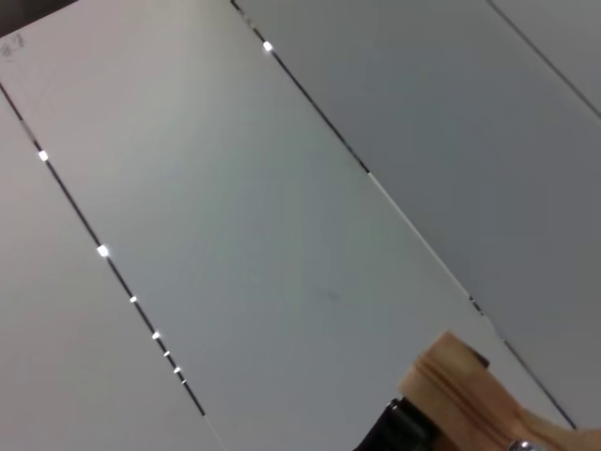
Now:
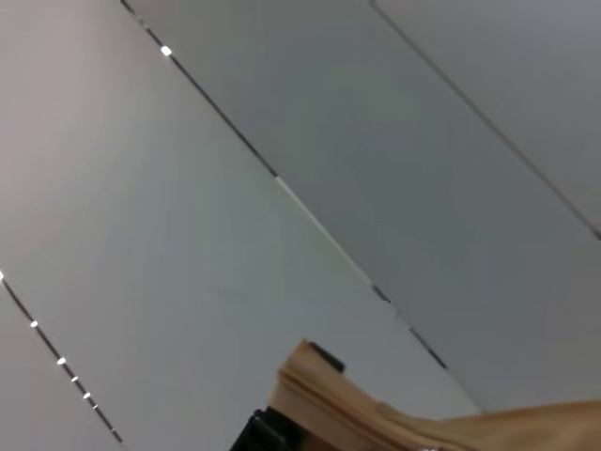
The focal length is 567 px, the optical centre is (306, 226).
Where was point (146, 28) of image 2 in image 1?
[253, 27]
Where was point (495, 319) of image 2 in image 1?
[594, 334]
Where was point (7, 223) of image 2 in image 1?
[115, 204]
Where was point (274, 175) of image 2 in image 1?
[366, 171]
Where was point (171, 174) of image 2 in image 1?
[266, 166]
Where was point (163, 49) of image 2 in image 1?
[265, 44]
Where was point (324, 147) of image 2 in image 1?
[421, 145]
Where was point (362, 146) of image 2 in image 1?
[461, 145]
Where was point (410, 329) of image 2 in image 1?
[498, 338]
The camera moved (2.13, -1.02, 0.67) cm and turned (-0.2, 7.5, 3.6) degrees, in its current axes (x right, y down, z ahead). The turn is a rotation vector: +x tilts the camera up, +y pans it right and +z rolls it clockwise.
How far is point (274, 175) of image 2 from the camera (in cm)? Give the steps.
In image 1: (366, 171)
Lens distortion: small
Without the rotation = (366, 171) rotated by (0.2, -7.5, -3.6) degrees = (288, 168)
Parallax in x = 288 - 274 = 14 px
Pixels from centre = 288 - 306 = -18 px
Depth = (focal length · move right - pixels from centre · move ahead) / parallax = (567 · 2.13 - (-18) · 0.67) / 14 = (1207.71 - (-12.06)) / 14 = 1219.77 / 14 = 87.1 cm
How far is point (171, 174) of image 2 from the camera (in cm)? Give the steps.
In image 1: (266, 166)
Lens distortion: small
Without the rotation = (266, 166) rotated by (0.2, -7.5, -3.6) degrees = (186, 168)
Parallax in x = 186 - 171 = 15 px
Pixels from centre = 186 - 306 = -120 px
Depth = (focal length · move right - pixels from centre · move ahead) / parallax = (567 · 2.13 - (-120) · 0.67) / 15 = (1207.71 - (-80.4)) / 15 = 1288.11 / 15 = 85.9 cm
